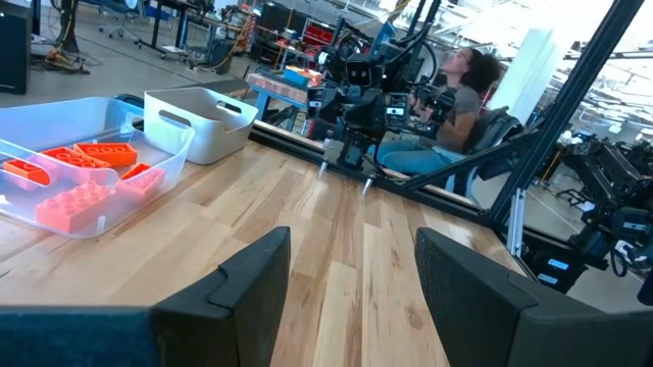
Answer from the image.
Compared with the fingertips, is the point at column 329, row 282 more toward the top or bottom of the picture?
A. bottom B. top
A
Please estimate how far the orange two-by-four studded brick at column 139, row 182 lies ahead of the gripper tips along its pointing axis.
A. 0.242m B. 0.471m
A
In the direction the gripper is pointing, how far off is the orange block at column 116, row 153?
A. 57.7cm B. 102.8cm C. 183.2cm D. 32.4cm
D
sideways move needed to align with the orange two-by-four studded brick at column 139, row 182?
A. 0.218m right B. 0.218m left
B
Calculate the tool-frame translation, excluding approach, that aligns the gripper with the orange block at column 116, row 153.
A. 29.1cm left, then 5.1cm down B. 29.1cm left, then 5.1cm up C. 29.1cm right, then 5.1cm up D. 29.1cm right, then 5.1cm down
A
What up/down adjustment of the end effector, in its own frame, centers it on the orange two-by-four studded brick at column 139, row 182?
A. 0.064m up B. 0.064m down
B
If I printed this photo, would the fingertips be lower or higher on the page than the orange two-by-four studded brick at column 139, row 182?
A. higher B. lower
B
